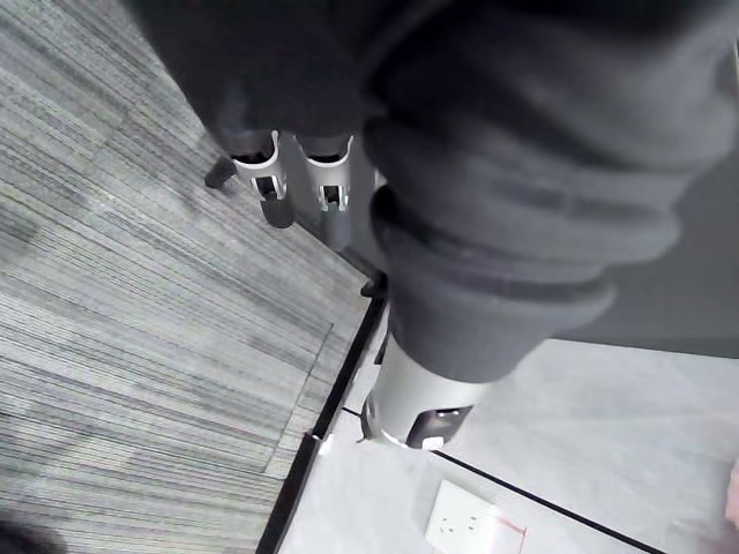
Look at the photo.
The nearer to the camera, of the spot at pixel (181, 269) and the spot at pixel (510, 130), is the spot at pixel (510, 130).
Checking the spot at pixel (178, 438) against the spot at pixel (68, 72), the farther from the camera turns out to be the spot at pixel (178, 438).
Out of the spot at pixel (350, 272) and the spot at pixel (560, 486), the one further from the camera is the spot at pixel (350, 272).
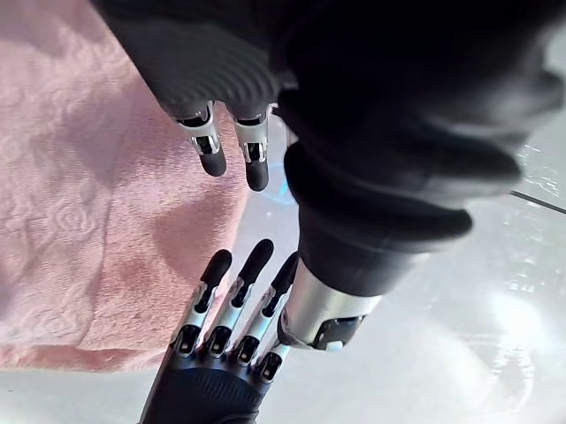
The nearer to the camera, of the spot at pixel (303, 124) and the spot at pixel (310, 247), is the spot at pixel (303, 124).
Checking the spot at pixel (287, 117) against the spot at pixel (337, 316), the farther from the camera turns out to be the spot at pixel (337, 316).
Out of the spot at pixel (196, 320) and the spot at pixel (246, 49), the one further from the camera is the spot at pixel (196, 320).
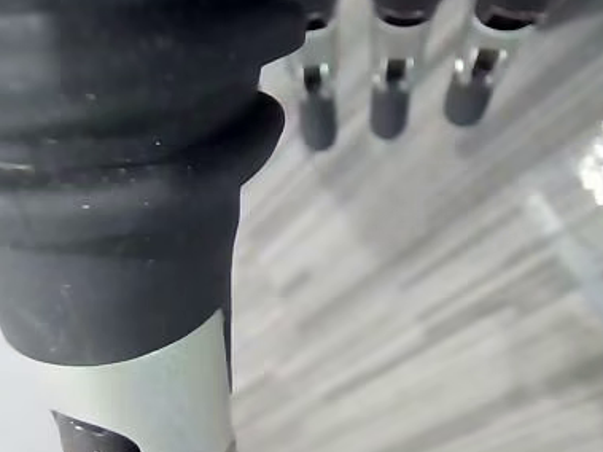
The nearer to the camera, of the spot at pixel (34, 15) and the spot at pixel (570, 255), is the spot at pixel (34, 15).
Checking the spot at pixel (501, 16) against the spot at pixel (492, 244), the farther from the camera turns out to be the spot at pixel (492, 244).
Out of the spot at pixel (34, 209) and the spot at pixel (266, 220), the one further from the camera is the spot at pixel (266, 220).
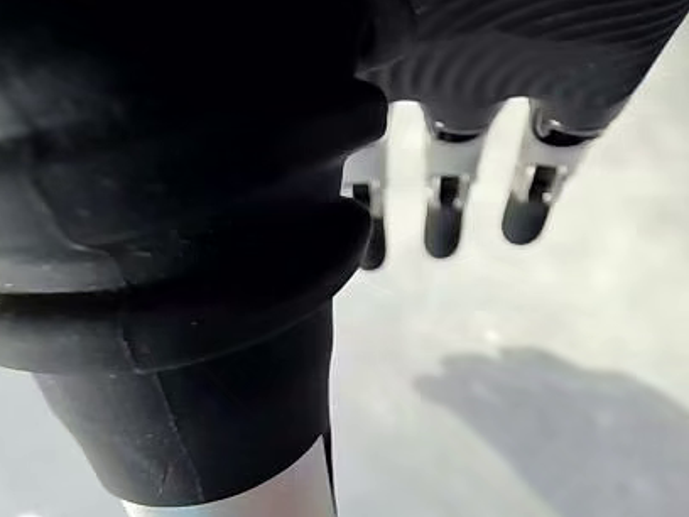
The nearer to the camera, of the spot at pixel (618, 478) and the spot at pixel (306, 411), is the spot at pixel (306, 411).
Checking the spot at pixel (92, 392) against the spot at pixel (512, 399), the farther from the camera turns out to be the spot at pixel (512, 399).
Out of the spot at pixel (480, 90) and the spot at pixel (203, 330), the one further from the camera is the spot at pixel (480, 90).
